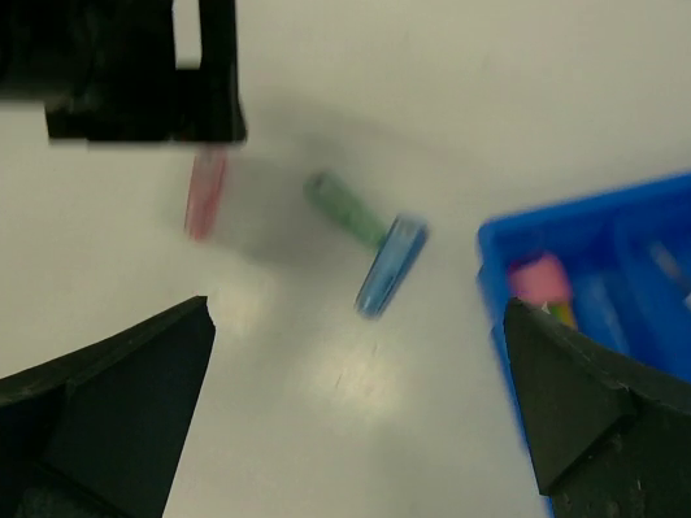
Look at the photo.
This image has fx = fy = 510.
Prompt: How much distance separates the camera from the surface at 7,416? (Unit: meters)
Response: Looks like 0.073 meters.

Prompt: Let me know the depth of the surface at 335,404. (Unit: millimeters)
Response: 381 millimeters, roughly.

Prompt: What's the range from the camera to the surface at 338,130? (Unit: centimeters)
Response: The camera is 46.8 centimeters from the surface at 338,130.

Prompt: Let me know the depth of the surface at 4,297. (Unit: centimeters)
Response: 46.6 centimeters.

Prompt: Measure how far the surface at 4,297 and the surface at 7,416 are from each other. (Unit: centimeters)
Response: approx 46.8 centimeters

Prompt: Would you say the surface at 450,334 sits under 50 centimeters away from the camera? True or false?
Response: true

